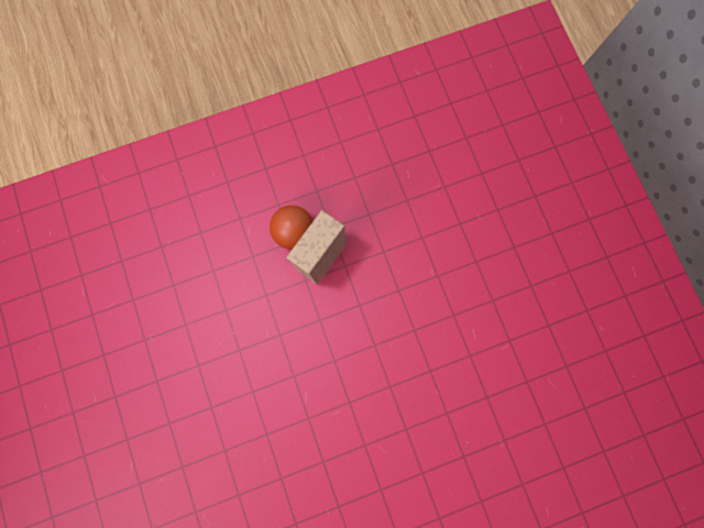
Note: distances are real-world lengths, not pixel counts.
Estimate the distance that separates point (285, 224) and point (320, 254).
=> around 2.5 inches
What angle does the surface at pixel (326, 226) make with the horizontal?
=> around 0°
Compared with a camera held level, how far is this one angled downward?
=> around 81°
